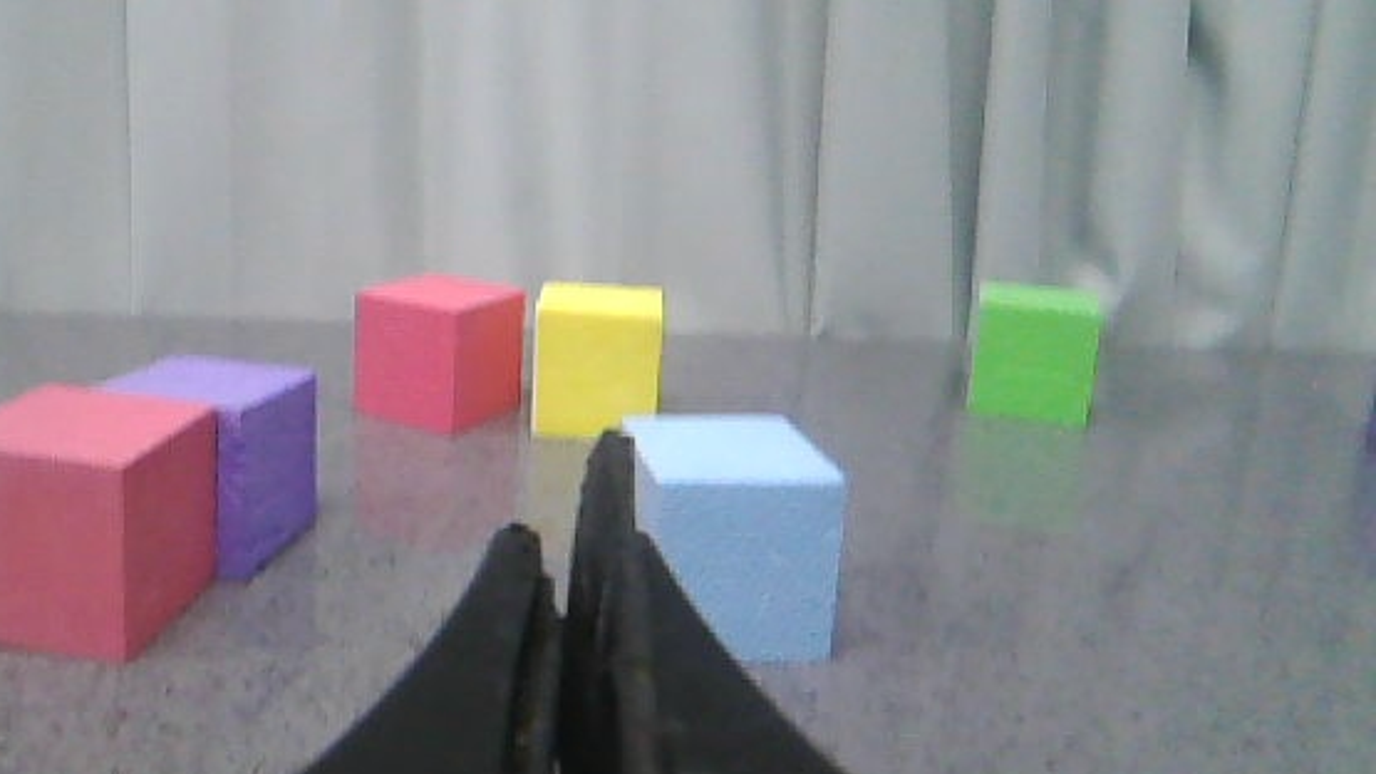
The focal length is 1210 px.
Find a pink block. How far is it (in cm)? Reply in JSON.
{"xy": [73, 492], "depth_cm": 34.9}
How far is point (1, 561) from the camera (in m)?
0.358
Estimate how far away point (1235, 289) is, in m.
0.844
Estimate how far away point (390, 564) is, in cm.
43.6
